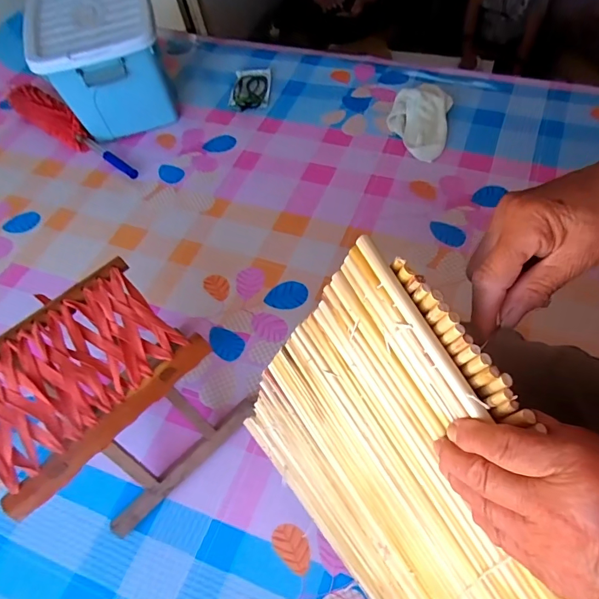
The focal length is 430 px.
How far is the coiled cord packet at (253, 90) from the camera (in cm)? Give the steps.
Edge pixels: (251, 69), (251, 111)
Physical size ≈ 12.3 cm
Apparent size = 111 - 69 = 42 px
Distance from the camera = focal length * physical size / apparent size = 430 * 12.3 / 42 = 125.9 cm
